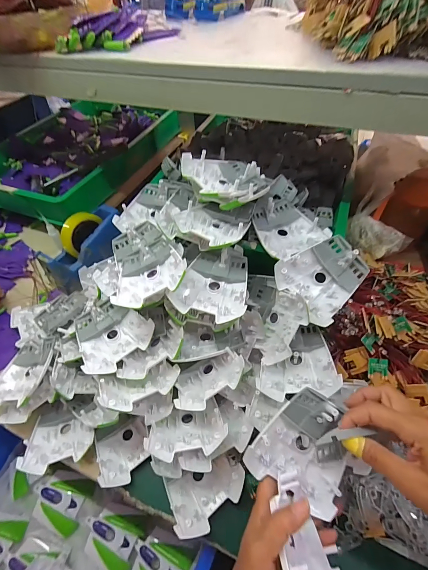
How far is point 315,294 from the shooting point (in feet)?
1.283

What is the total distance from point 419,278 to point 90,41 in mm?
634

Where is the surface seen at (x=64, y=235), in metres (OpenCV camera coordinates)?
(-0.307, -0.101, 0.576)

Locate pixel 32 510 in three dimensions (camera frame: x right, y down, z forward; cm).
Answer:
(-34.7, 43.2, 53.9)

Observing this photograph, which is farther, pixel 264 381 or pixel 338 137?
pixel 338 137

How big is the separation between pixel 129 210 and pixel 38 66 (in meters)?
0.272

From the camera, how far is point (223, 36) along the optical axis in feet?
1.521

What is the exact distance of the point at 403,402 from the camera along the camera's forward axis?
0.277 metres

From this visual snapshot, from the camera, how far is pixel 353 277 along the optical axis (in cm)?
38.2

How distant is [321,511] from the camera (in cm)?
28.8

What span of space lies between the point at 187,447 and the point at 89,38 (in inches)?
23.81

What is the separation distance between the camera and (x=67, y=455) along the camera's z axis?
40.3 centimetres

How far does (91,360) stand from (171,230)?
20.6cm

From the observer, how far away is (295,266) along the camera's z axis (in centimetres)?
39.2

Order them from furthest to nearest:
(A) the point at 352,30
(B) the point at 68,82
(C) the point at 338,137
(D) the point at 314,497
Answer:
(C) the point at 338,137, (B) the point at 68,82, (A) the point at 352,30, (D) the point at 314,497

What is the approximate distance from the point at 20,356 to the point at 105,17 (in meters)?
0.559

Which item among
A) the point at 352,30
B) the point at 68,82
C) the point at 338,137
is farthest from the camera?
the point at 338,137

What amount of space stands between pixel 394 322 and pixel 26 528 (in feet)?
2.401

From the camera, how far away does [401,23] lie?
310 mm

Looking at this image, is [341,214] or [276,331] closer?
[276,331]

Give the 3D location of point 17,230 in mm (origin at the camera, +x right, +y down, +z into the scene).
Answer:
(-517, -142, 740)

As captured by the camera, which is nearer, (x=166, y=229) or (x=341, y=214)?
(x=166, y=229)

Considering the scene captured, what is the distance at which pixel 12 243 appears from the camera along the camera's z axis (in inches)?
27.72
